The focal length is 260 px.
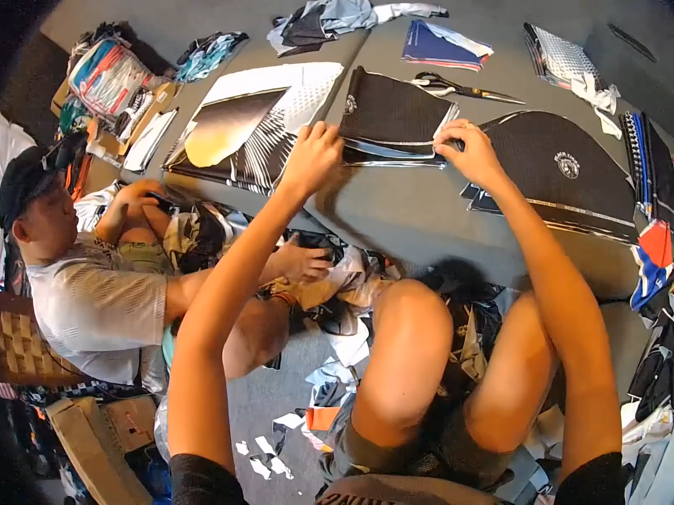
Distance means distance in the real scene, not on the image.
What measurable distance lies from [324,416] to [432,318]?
1.936ft

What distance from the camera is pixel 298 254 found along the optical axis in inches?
26.16

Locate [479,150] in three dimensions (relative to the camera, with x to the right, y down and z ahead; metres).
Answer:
(0.194, -0.144, 0.300)

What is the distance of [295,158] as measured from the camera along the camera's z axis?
1.190ft

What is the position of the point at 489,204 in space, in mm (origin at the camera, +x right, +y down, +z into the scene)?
(242, -79, 357)

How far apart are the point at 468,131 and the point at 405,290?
0.249 meters

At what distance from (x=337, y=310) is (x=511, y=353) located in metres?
0.564

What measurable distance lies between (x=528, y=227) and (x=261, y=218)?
1.103ft

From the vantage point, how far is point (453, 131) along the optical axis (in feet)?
1.082

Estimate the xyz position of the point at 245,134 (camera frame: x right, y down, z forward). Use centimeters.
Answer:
(-22.4, -28.3, 54.9)

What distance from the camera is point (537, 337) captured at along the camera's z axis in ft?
0.757

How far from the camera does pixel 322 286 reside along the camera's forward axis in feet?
2.384

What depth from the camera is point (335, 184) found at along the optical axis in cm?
44.7

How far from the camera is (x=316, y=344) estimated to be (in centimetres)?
79.3

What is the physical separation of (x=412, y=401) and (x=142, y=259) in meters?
0.817

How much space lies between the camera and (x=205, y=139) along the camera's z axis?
61.5 cm

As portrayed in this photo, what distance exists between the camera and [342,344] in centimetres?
74.7

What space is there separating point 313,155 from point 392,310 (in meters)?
0.240
